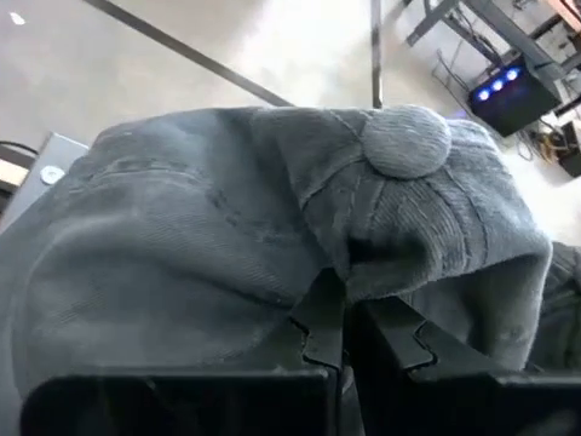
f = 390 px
**Give the depth of the light grey cap at (277, 217) relative to the camera. Answer in meters. Format: JSON**
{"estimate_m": 0.11}

**Tell me if the spot at (441, 33) is beyond 2 meters from the camera. Format: JSON**
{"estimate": true}

**Estimate the real-world distance between the light grey cap at (277, 217) and the spot at (157, 33). Answer in meters. Format: JSON**
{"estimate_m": 1.86}

**In this picture, how far from the camera is the top button at (406, 135)? Answer in meters. Format: JSON**
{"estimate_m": 0.09}

**What is the depth separation between the spot at (378, 417) and the spot at (496, 42), the farther of the two? Answer in meters. Format: JSON**
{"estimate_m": 3.25}

**Need to know how much deeper the spot at (495, 58) is than the spot at (164, 97). Answer in meters. Format: JSON**
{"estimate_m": 1.68}

**From this vantage point, how far off is the spot at (157, 33)? Answer in meters. Format: JSON**
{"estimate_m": 1.69}

**Tell me the distance between the camera and the spot at (256, 96). Answer in meters. Format: JSON**
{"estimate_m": 1.87}

